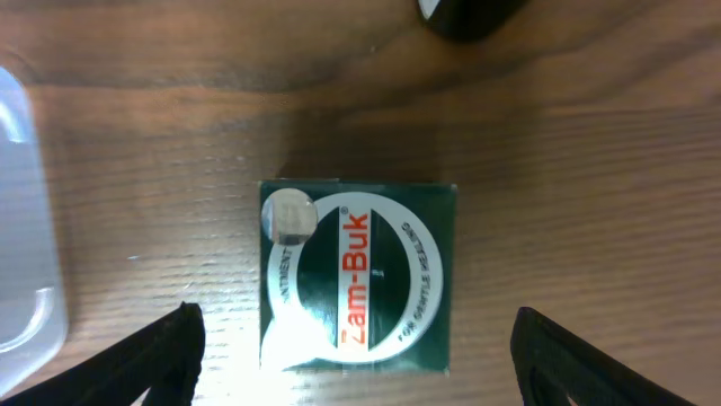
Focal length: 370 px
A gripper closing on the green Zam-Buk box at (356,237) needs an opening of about 6.0 centimetres.
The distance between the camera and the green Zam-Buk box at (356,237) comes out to 11.4 centimetres.
